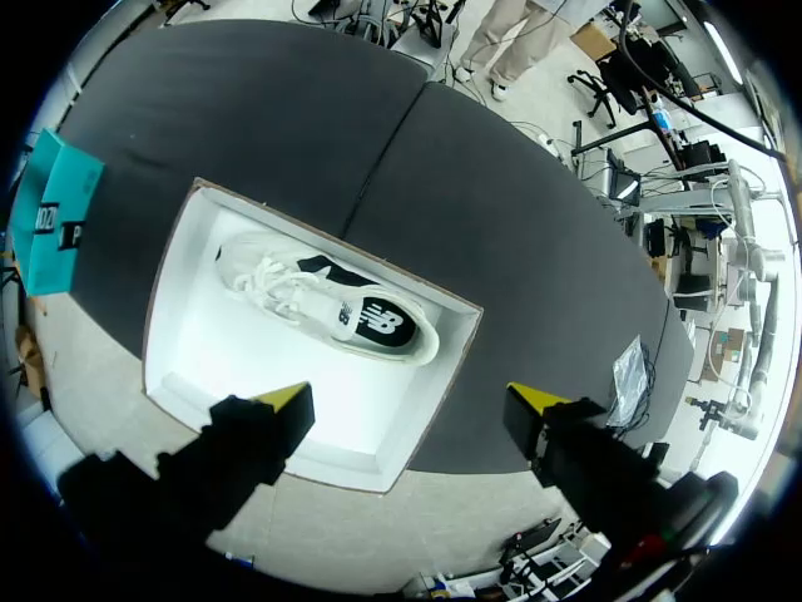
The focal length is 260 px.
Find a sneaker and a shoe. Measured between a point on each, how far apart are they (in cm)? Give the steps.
Sneaker: at (499, 90), depth ~ 118.0 cm
Shoe: at (285, 276), depth ~ 25.9 cm
Offset in the image plane ~ 141.5 cm
Depth offset = 118.0 - 25.9 = 92.1 cm
Straight-line distance = sqrt(offset in the image plane**2 + depth offset**2) = sqrt(141.5**2 + 92.1**2) = 168.8 cm
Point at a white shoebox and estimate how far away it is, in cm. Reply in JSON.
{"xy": [213, 348], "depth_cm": 30.9}
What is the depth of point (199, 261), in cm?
29.2
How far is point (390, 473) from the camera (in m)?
0.317
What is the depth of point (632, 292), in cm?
56.8
